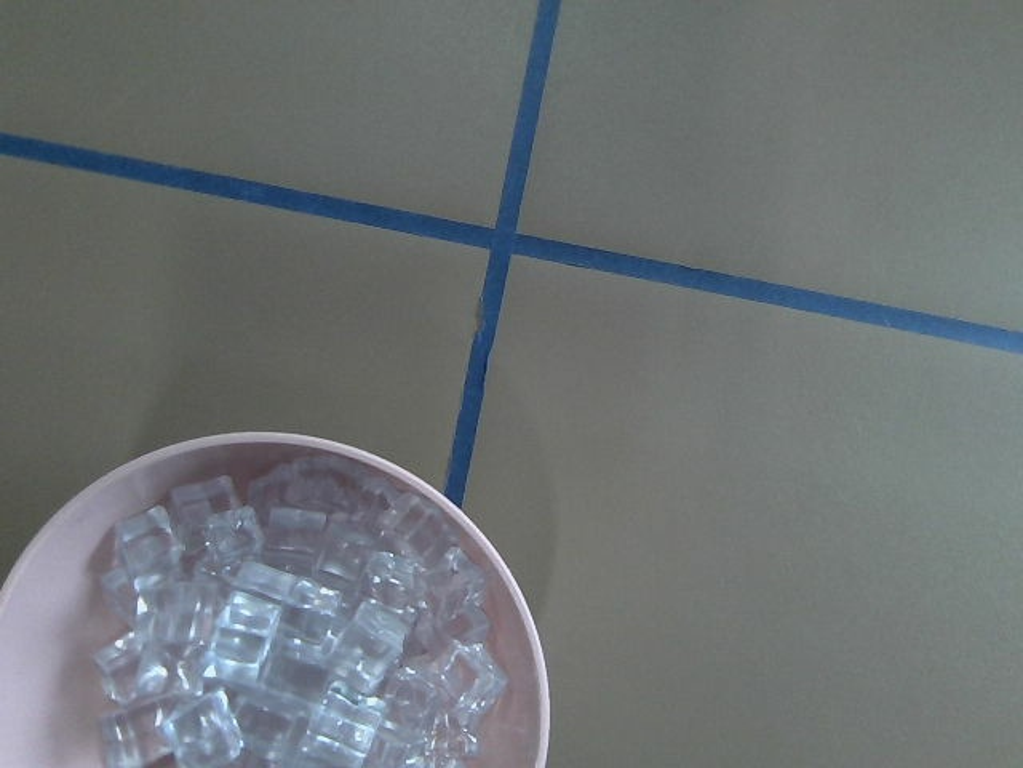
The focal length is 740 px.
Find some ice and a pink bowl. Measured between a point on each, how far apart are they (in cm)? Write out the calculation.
Ice: pixel (147, 548), depth: about 29.5 cm
Pink bowl: pixel (55, 616), depth: about 28.4 cm
Gap across the image: about 3.9 cm
Depth gap = 29.5 - 28.4 = 1.1 cm
Distance = sqrt(gap across the image^2 + depth gap^2) = sqrt(3.9^2 + 1.1^2) = 4.1 cm
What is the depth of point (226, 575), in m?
0.296
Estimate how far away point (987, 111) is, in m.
0.363
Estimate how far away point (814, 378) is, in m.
0.363
